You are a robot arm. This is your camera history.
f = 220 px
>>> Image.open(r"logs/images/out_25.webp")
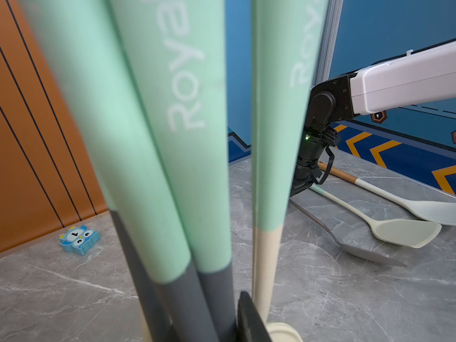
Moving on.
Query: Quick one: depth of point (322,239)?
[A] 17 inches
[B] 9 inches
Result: A
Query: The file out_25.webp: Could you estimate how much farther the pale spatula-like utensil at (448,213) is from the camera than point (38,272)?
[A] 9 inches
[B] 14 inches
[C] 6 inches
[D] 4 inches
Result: D
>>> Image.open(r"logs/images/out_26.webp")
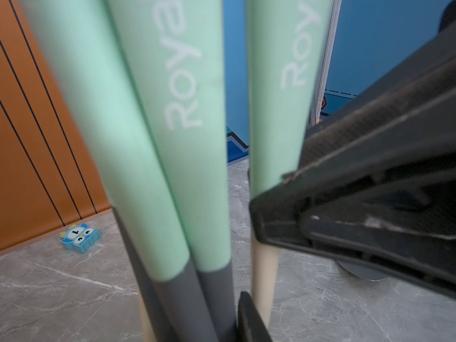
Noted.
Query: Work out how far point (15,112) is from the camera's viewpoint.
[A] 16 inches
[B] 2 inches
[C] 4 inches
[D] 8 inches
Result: A
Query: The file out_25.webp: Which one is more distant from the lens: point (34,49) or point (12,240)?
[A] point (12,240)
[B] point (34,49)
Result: A
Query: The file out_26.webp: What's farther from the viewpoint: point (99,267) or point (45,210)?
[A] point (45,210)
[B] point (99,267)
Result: A
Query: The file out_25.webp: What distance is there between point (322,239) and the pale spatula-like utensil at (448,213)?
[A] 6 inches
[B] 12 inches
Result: B
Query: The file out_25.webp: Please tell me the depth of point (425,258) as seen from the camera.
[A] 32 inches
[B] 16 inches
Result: B
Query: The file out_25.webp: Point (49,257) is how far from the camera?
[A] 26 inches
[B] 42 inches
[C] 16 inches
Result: C
